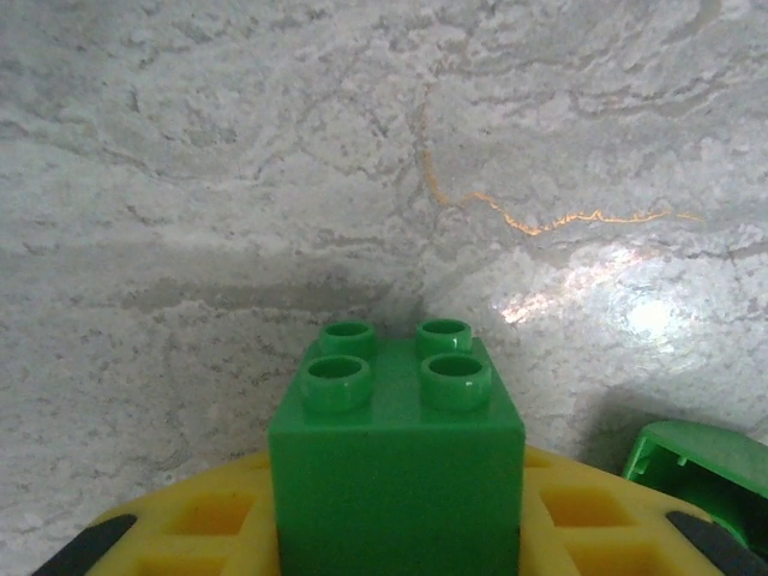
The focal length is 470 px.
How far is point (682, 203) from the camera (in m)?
0.09
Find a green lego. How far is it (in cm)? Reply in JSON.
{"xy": [399, 435], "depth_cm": 5.8}
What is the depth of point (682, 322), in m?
0.09
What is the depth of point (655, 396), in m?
0.10
